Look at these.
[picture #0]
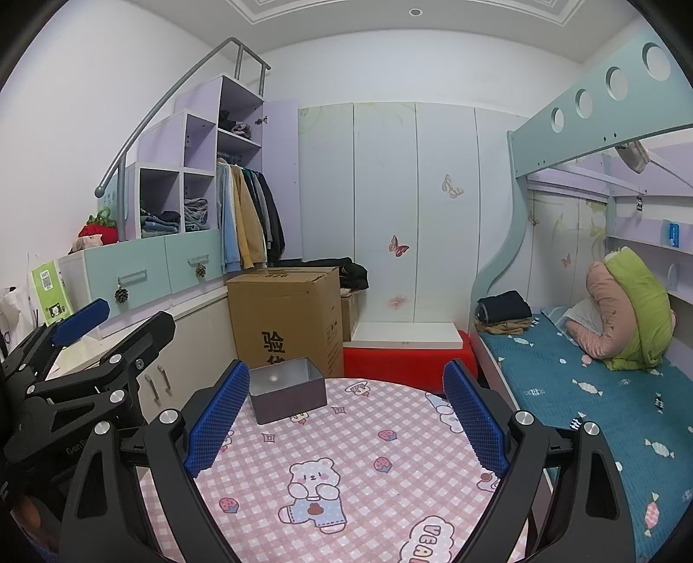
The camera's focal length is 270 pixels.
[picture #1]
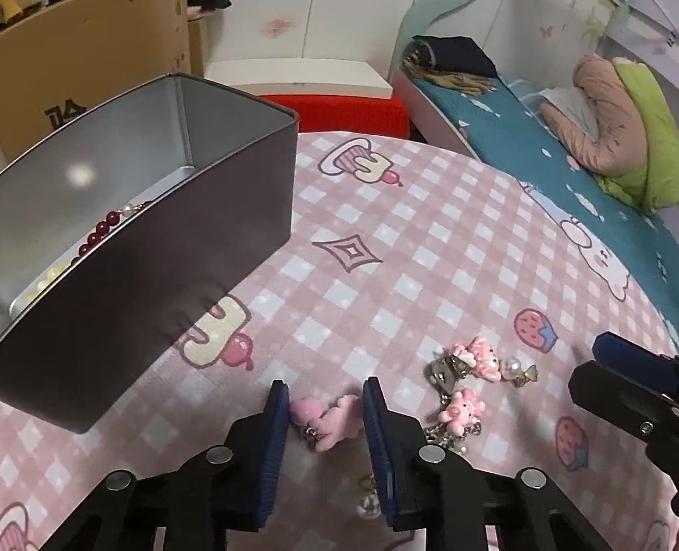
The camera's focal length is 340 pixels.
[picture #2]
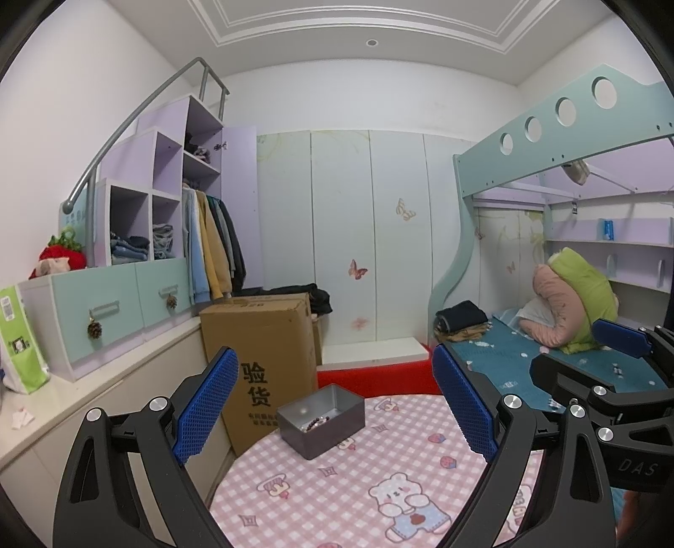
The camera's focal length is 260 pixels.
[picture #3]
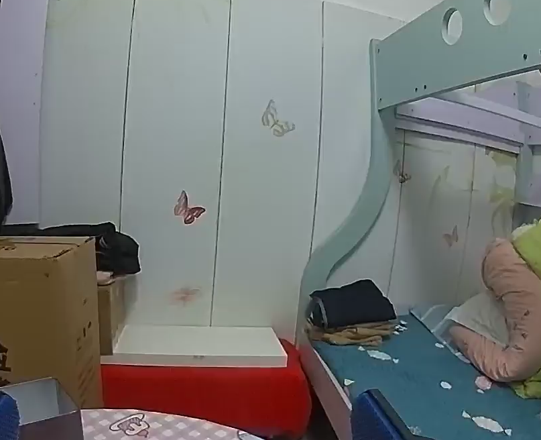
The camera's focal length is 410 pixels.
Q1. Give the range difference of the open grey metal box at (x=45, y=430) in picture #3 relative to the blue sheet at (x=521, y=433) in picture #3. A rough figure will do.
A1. -58 centimetres.

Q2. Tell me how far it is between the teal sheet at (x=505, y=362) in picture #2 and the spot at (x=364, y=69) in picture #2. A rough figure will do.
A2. 221 centimetres.

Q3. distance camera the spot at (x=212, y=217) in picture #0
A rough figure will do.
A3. 119 centimetres.

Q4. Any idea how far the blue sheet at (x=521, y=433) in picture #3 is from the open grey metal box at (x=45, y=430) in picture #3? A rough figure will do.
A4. 120 centimetres.

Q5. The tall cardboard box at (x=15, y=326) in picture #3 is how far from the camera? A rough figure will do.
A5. 87 centimetres.

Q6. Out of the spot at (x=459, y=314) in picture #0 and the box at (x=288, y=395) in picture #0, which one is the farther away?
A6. The spot at (x=459, y=314) in picture #0.

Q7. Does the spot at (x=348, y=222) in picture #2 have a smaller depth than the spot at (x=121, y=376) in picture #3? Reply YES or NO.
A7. NO.

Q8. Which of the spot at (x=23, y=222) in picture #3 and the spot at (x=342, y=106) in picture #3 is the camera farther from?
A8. The spot at (x=342, y=106) in picture #3.

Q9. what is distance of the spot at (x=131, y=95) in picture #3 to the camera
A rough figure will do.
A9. 156 centimetres.

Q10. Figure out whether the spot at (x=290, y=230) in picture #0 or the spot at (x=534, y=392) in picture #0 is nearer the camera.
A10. The spot at (x=534, y=392) in picture #0.

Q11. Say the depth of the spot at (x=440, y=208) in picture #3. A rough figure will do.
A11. 186 centimetres.

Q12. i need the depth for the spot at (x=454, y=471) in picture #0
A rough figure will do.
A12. 30 centimetres.

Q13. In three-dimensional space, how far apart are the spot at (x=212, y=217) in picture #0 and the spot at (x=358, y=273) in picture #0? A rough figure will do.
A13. 86 centimetres.

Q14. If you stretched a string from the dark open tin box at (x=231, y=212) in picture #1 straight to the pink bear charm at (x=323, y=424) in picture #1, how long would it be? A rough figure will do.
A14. 8 centimetres.

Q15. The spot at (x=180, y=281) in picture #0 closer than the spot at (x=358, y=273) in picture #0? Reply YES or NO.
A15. YES.

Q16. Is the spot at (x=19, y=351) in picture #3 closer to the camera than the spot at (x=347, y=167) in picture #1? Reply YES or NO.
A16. NO.

